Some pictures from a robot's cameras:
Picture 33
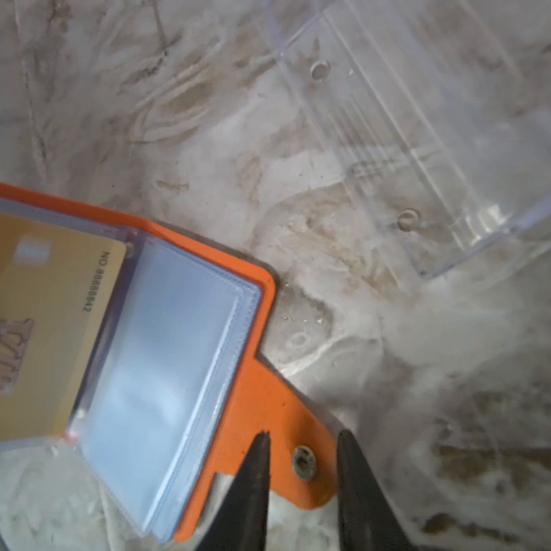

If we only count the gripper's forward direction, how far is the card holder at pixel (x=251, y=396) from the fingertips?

21 mm

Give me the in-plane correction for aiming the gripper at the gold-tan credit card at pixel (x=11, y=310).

Left by 103 mm, up by 27 mm

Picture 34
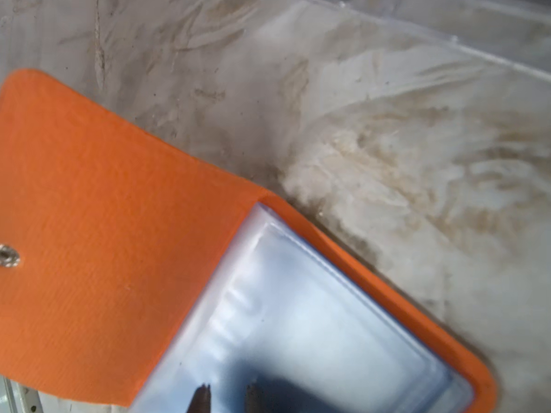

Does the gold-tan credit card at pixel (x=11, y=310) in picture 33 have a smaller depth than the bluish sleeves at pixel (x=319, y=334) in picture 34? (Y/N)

N

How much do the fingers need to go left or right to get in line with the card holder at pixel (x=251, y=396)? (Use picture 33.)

Left by 18 mm

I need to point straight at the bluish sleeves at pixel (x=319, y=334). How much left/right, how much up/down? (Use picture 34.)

Right by 25 mm, up by 25 mm

